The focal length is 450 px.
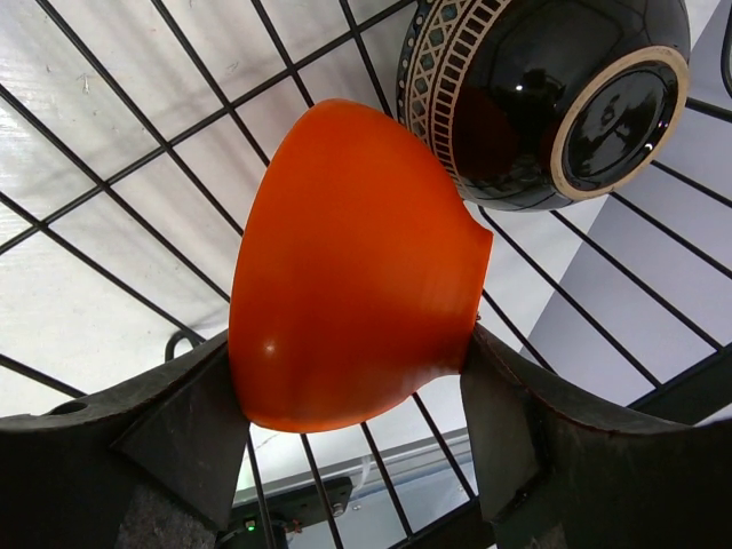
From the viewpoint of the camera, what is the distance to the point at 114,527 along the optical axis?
70 mm

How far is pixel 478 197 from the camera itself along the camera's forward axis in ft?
0.588

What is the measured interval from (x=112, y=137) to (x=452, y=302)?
0.140 metres

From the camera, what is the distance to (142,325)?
229 millimetres

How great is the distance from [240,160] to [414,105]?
7.7cm

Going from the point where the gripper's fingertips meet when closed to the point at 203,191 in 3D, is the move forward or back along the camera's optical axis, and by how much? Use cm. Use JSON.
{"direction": "forward", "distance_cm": 3.9}

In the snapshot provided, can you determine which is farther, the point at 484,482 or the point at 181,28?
the point at 181,28

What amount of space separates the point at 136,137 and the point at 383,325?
0.128m

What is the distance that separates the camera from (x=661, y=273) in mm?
325

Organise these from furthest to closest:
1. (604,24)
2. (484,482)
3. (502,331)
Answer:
(502,331), (604,24), (484,482)

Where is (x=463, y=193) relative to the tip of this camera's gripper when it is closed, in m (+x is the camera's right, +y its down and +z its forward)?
(0.042, -0.051, 0.035)

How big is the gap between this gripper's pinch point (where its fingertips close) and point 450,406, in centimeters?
31.0

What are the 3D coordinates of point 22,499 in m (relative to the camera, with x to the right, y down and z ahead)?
(-0.043, 0.027, 0.054)

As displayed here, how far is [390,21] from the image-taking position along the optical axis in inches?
6.71

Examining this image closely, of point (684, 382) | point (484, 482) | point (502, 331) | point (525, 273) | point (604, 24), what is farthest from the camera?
point (502, 331)

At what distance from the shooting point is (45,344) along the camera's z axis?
215 mm

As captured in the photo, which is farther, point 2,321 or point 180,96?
point 2,321

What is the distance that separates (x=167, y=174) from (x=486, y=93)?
0.420ft

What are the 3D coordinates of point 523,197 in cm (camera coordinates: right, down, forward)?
(5.5, -2.8, 16.7)

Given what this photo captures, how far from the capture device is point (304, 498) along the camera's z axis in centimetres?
42.1

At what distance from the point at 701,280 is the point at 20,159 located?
0.381 m

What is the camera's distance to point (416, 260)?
111 mm

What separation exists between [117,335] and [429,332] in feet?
0.602

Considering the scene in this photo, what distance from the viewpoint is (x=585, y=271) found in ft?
1.257

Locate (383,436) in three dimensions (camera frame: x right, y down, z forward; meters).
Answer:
(0.008, 0.153, 0.417)

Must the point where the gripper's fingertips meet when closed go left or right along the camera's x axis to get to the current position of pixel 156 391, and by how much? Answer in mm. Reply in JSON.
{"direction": "left", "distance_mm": 37}

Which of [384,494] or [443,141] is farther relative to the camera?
[384,494]
